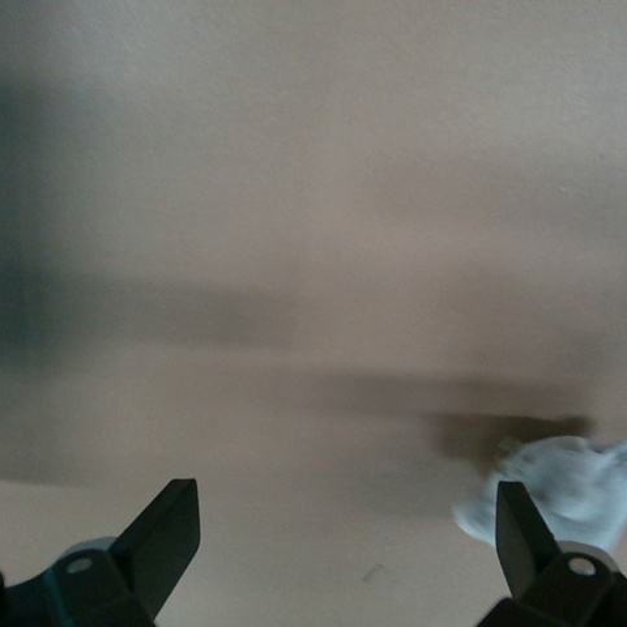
> What is the projected distance from the fingertips to the grey plush toy at pixel (588, 469) along the approach direction, in centimetres? Leave out the unit.
13.2
> How far apart sideways are the gripper tips and the grey plush toy at pixel (588, 469), and in what direction, in centimetres? Leave out the unit. Use signs: + is right.
13.4
